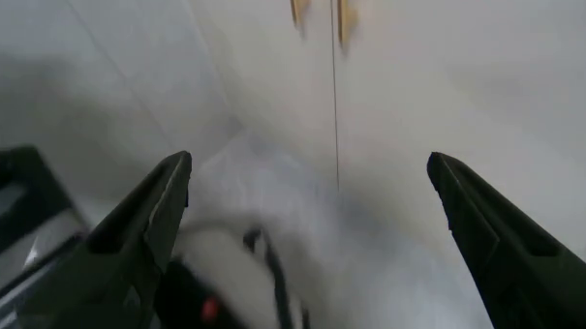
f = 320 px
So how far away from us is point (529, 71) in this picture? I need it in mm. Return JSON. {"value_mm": 265}
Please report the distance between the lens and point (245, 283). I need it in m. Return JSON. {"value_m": 0.575}
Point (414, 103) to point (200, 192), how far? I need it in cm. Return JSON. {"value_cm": 75.6}
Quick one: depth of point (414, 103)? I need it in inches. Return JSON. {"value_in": 15.0}
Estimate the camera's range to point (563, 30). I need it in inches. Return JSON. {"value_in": 9.1}
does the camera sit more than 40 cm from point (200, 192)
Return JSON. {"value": true}
